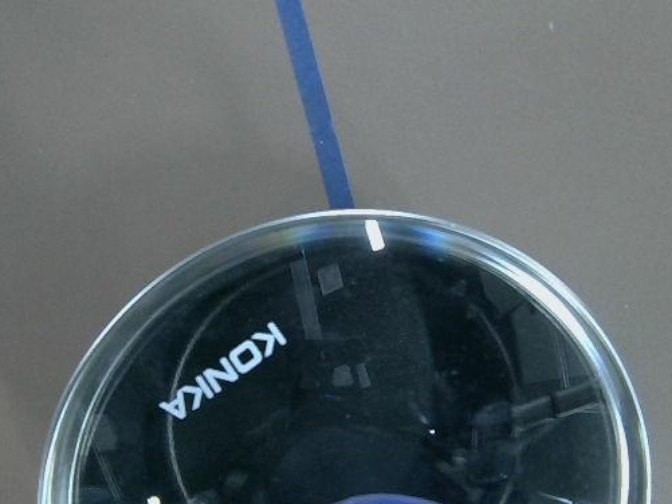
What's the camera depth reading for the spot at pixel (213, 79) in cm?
25.7
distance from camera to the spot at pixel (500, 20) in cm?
26.1
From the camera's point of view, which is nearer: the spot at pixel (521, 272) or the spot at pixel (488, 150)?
spot at pixel (521, 272)
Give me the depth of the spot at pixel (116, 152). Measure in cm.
25.6
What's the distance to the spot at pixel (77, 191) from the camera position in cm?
25.6
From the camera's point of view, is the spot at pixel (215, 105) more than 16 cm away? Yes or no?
Yes
